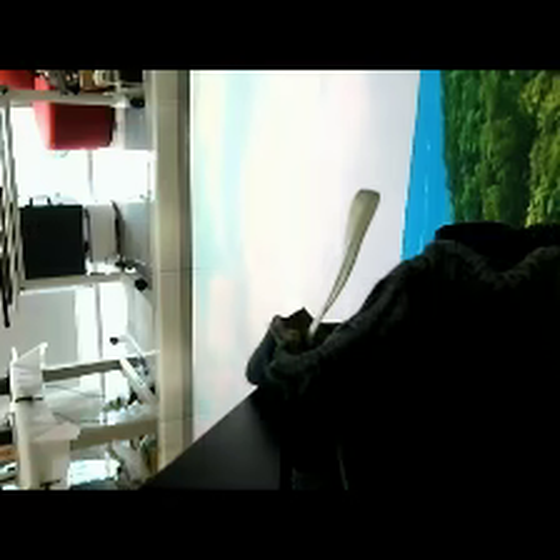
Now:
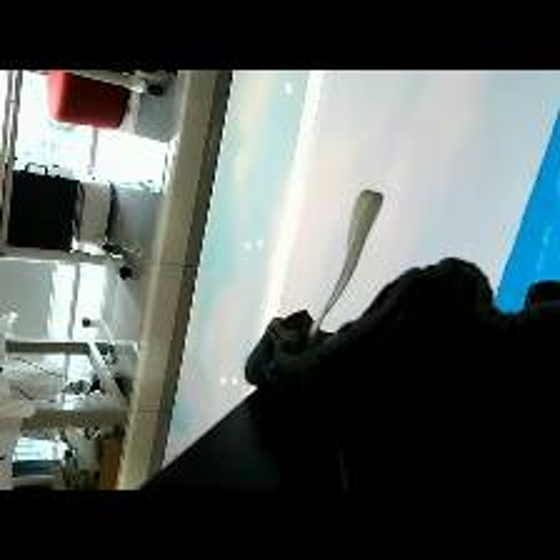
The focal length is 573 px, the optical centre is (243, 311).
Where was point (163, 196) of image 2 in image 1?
[154, 205]
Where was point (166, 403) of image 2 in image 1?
[187, 390]
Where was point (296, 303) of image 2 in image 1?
[273, 276]
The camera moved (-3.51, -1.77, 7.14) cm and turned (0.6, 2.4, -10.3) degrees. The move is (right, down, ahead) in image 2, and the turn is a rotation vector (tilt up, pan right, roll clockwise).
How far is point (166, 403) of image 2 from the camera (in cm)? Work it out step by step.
In image 1: (187, 390)
Lens distortion: small
With the camera's turn undone = (187, 390) rotated by (-0.6, -2.4, 10.3) degrees = (149, 383)
Parallax in y = 383 − 403 = -20 px
Pixels from centre = 383 − 311 = 72 px
Depth = (focal length × move down − pixels from centre × move ahead) ÷ parallax = (573 × (-1.77) − 72 × 7.14) ÷ (-20) = (-1014.21 − 514.08) ÷ (-20) = -1528.29 ÷ (-20) = 76.4 cm
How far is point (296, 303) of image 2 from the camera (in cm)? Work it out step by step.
In image 1: (273, 276)
Lens distortion: small
With the camera's turn undone = (273, 276) rotated by (-0.6, -2.4, 10.3) degrees = (254, 286)
Parallax in x = 254 − 296 = -42 px
Pixels from centre = 254 − 243 = 11 px
Depth = (focal length × move right − pixels from centre × move ahead) ÷ parallax = (573 × (-3.51) − 11 × 7.14) ÷ (-42) = (-2011.23 − 78.54) ÷ (-42) = -2089.77 ÷ (-42) = 49.8 cm
